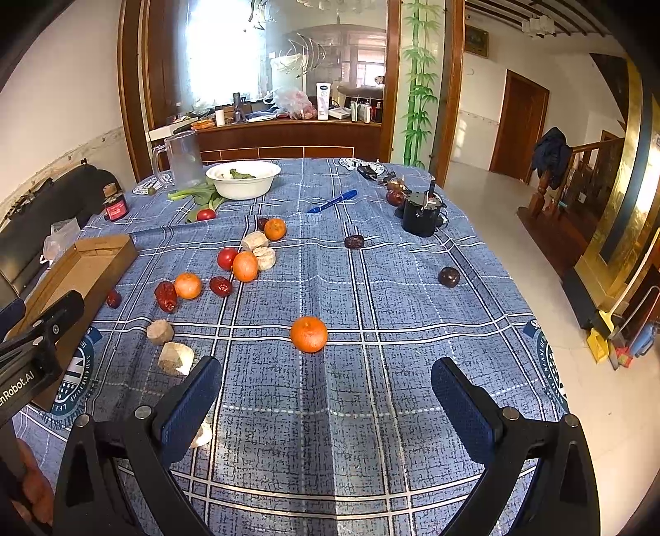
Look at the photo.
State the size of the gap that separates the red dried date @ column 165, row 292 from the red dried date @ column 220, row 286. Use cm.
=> 4
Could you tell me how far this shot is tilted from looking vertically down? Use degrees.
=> 51
